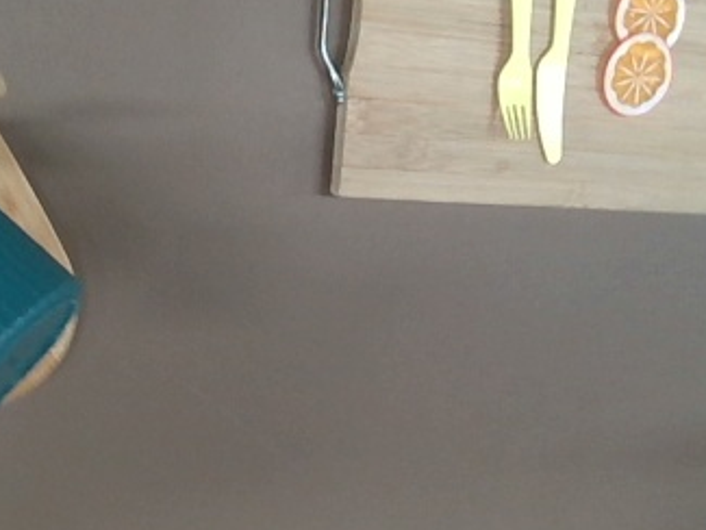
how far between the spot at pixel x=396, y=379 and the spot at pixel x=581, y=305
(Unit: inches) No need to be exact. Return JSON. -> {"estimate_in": 6}
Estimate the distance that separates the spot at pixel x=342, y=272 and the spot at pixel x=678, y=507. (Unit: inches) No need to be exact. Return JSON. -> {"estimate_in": 15}
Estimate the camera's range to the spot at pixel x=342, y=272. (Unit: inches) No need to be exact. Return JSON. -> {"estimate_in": 23}
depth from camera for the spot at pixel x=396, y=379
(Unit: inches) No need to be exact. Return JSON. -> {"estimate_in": 25}
